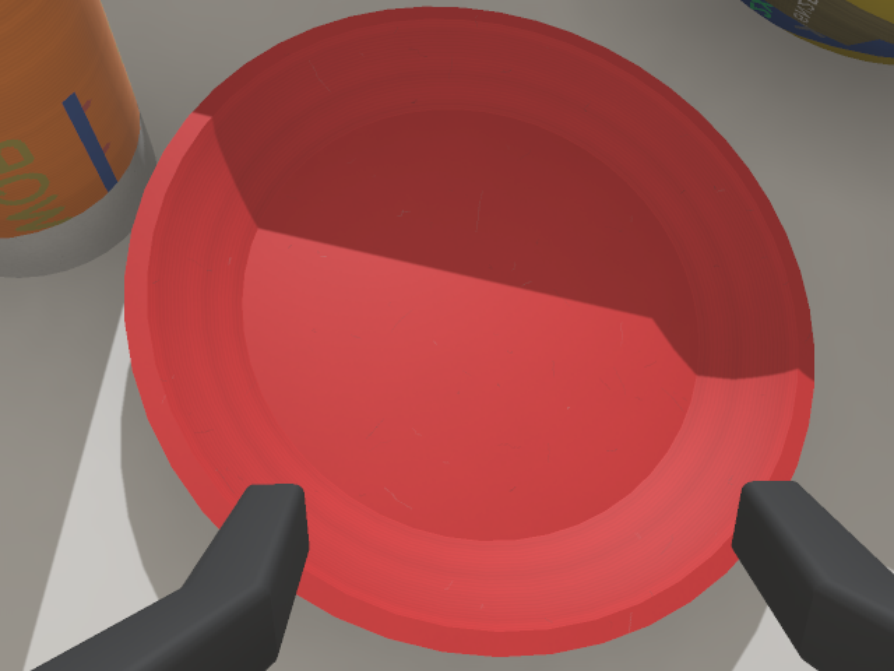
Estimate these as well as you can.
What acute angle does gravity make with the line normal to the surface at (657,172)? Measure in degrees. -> 38
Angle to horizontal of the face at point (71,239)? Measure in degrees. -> 90
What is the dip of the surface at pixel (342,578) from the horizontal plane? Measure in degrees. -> 46
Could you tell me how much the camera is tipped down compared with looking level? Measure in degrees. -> 66
